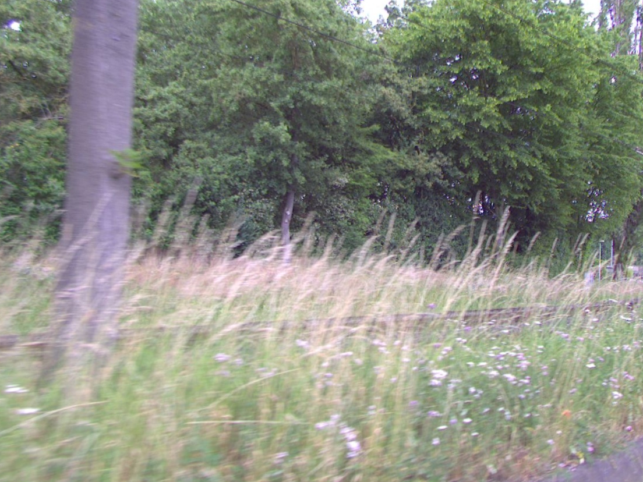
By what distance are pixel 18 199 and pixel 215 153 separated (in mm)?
5730

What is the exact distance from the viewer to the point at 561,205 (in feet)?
98.9

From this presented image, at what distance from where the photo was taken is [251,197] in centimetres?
1932

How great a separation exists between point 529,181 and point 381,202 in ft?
32.0

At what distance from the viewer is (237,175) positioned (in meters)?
18.6

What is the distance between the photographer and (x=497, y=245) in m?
26.3

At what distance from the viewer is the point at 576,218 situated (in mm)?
32328

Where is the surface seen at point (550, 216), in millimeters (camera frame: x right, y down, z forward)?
(12266, -1274, 30016)

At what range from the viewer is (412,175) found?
2312cm

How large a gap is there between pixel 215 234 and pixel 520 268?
690 inches

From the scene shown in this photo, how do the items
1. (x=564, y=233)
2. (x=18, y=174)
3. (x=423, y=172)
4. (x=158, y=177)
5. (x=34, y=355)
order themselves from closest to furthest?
(x=34, y=355) < (x=18, y=174) < (x=158, y=177) < (x=423, y=172) < (x=564, y=233)

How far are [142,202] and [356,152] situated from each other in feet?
25.9

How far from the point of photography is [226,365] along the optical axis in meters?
8.84

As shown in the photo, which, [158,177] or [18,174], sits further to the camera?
[158,177]

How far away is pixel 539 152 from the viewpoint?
2461 centimetres

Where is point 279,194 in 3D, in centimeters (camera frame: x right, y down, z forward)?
(-142, -153, 2038)

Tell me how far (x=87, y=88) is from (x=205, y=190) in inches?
575

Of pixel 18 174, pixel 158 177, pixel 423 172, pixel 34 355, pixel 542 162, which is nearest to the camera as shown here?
pixel 34 355

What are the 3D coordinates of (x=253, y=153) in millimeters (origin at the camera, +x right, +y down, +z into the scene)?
(-2074, -2599, 18490)

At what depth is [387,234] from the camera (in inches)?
915

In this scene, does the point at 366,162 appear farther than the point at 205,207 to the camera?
Yes

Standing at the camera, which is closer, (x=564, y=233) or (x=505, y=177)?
(x=505, y=177)

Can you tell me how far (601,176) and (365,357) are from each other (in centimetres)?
2815
